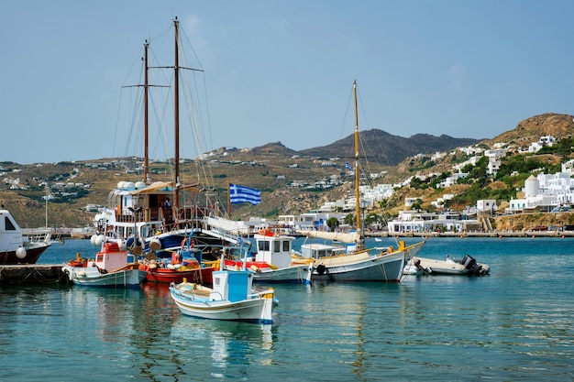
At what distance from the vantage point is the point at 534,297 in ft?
124

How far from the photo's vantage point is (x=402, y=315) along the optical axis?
98.8ft

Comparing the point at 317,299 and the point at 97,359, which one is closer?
the point at 97,359

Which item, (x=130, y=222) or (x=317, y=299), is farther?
(x=130, y=222)

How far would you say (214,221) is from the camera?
49.5m

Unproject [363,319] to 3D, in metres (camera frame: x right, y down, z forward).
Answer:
(3.05, 5.12, 29.02)

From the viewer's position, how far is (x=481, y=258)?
7806 cm

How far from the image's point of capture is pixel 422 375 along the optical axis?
19031 millimetres

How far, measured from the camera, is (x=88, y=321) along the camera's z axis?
29.3m

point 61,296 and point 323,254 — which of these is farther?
point 323,254

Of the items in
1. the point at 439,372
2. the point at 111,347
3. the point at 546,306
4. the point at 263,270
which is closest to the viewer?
the point at 439,372

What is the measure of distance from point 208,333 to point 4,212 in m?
28.2

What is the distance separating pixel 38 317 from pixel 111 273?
10.6 m

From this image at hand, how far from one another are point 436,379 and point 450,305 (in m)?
15.8

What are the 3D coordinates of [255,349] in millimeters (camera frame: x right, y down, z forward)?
(-985, 4941, 22672)

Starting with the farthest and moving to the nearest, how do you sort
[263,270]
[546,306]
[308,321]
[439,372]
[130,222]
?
[130,222] > [263,270] > [546,306] > [308,321] > [439,372]

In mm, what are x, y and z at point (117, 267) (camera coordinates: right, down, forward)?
(-9878, 4497, 42500)

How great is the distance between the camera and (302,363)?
2061 cm

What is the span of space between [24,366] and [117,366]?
2686 mm

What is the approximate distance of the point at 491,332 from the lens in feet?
84.6

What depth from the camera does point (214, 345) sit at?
23.4m

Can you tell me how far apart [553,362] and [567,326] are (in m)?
7.18

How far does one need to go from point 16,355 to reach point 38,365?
5.92 ft
